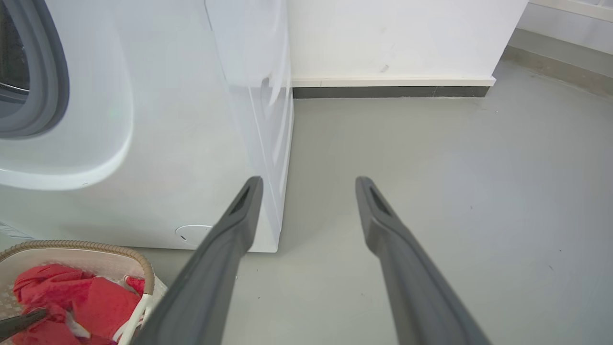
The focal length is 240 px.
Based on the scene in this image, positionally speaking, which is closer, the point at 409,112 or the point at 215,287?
the point at 215,287

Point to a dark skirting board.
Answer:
(388, 90)

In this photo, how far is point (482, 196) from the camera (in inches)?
21.91

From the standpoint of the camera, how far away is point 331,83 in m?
0.81

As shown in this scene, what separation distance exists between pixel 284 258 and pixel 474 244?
395 mm

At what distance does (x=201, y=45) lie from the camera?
0.560ft

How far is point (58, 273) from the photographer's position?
372 mm

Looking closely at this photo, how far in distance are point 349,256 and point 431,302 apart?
44.7cm

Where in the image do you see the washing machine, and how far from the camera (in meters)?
(168,144), 0.247 meters

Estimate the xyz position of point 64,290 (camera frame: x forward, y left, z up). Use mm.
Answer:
(346, 375, -190)

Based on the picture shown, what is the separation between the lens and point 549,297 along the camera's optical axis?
0.40m

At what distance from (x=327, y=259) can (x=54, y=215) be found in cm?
49.2

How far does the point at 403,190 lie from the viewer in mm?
579

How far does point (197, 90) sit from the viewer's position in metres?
0.20

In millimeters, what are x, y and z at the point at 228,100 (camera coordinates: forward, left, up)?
(207, 67, 60)

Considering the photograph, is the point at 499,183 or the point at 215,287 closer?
the point at 215,287

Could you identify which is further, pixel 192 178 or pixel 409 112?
pixel 409 112

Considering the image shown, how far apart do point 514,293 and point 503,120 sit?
1.848 ft

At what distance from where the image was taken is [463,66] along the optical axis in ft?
2.45
